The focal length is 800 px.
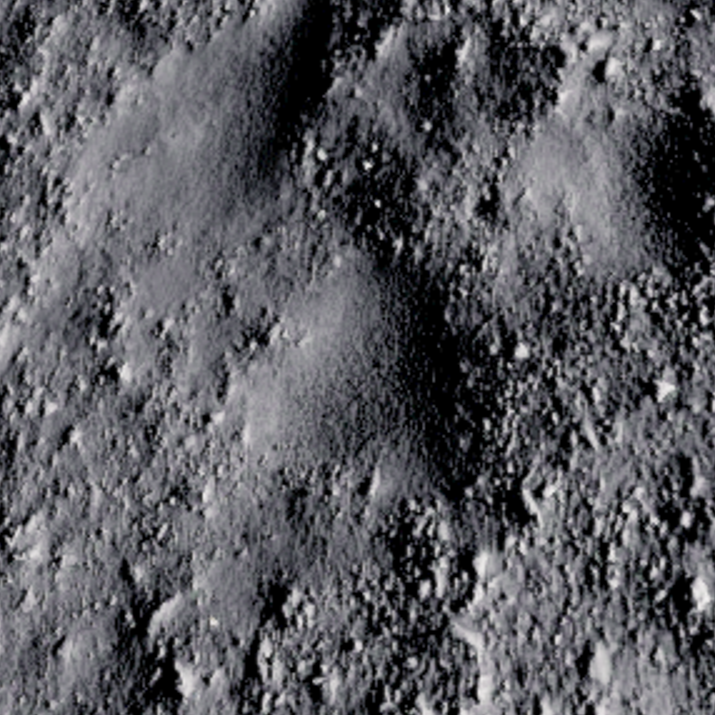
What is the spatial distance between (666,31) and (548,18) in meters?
0.51

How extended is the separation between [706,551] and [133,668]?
2.12 meters

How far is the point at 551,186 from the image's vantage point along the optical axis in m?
2.97

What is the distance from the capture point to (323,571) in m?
2.97

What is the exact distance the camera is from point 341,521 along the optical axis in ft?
9.81

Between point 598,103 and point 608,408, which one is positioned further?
point 598,103

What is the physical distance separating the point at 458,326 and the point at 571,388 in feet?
1.64

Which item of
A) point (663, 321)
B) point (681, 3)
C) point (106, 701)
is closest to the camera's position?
point (663, 321)

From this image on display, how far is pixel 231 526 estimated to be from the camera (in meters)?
3.21

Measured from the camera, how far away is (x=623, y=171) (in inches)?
112

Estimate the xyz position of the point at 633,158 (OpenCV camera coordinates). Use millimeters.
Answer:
(1038, -748, 2833)

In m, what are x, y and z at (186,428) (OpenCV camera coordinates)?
(-0.69, 0.27, 3.46)

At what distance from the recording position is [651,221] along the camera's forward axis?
8.97 feet

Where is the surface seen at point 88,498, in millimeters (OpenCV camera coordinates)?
(-1109, 567, 3598)

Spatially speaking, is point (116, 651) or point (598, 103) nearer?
point (598, 103)

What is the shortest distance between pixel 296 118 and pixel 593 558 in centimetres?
234

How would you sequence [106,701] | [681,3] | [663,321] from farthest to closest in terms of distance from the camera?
[106,701] → [681,3] → [663,321]

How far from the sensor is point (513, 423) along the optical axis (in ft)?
9.12

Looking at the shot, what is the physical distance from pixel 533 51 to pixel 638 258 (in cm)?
108

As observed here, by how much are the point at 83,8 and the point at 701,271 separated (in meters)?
3.97

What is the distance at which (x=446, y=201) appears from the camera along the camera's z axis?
3174 millimetres

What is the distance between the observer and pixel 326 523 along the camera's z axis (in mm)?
3016

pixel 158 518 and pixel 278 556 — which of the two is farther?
pixel 158 518
